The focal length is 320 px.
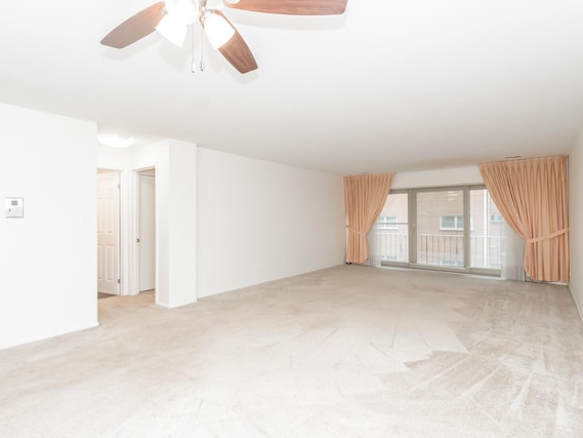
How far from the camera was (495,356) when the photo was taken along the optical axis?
2.86m

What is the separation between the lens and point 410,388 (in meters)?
2.34

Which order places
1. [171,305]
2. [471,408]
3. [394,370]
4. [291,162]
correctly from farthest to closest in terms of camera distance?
[291,162], [171,305], [394,370], [471,408]

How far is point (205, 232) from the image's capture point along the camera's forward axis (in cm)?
507

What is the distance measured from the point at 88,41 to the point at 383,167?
19.5 feet

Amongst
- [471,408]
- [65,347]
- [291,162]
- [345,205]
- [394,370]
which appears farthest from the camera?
[345,205]

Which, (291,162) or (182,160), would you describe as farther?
(291,162)

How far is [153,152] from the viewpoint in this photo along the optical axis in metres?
4.77

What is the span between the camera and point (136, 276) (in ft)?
17.4

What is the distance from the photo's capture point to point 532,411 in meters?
2.05

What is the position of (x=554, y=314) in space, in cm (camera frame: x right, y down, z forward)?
(334, 121, 406)

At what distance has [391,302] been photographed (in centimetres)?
475

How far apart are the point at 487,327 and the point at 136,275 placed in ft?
16.7

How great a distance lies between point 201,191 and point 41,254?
2225mm

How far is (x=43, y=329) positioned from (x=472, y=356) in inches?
166

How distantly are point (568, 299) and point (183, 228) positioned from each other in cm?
581

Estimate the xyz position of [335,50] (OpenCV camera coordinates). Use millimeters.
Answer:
(294, -1124, 2141)

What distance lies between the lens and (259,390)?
2324 millimetres

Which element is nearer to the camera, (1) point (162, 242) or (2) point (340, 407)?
(2) point (340, 407)

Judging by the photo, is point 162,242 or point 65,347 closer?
point 65,347

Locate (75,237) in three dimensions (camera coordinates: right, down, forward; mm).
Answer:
(-2410, 205, 3562)

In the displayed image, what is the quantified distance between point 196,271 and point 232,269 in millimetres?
784

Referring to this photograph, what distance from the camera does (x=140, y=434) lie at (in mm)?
1857
